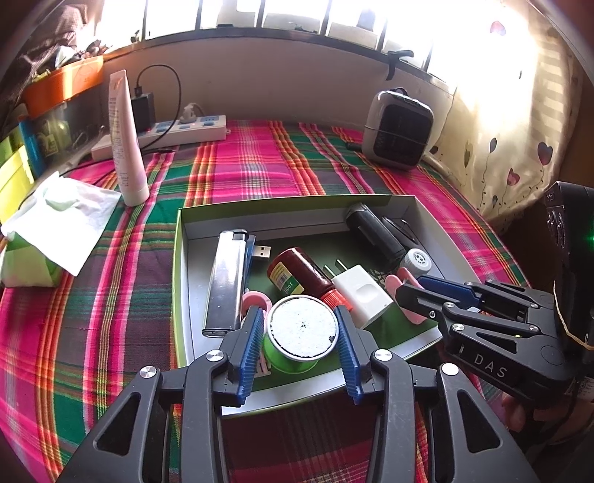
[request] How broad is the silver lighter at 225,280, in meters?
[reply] 0.023
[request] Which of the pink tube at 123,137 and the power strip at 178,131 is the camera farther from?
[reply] power strip
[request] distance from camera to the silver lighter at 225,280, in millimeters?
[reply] 134
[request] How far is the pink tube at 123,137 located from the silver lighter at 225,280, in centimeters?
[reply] 16.9
